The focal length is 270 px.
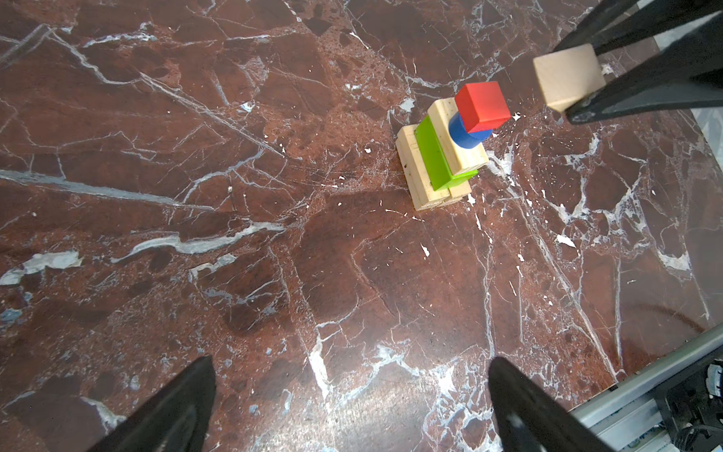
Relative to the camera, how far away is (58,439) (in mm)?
170

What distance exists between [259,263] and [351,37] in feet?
0.850

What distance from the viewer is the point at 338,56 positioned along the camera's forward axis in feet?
0.979

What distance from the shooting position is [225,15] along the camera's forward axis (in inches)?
10.60

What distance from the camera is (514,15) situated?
407 millimetres

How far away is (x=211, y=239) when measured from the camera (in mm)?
221

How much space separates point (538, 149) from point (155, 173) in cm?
42.7

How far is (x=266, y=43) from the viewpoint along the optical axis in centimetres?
27.6

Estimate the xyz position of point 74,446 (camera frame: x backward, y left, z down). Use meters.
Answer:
(-0.171, 0.186, 0.134)

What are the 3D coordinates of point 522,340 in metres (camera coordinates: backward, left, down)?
(-0.285, -0.165, 0.110)

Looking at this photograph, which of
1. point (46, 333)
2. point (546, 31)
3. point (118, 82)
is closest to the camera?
point (46, 333)

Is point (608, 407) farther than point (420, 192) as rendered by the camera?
Yes

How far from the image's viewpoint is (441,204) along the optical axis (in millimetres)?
288

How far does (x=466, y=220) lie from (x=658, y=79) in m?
0.187

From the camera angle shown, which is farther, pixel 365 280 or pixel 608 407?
pixel 608 407

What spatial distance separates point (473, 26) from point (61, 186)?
48.1cm

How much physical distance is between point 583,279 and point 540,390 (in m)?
0.327

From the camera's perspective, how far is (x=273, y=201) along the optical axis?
0.796 feet

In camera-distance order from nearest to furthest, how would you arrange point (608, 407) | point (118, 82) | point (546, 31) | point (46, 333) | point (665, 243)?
point (46, 333) → point (118, 82) → point (608, 407) → point (665, 243) → point (546, 31)

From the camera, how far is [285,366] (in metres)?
0.216

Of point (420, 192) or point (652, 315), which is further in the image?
point (652, 315)

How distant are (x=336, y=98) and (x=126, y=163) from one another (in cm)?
19.6

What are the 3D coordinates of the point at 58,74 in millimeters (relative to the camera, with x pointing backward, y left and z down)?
(-214, 252, -118)
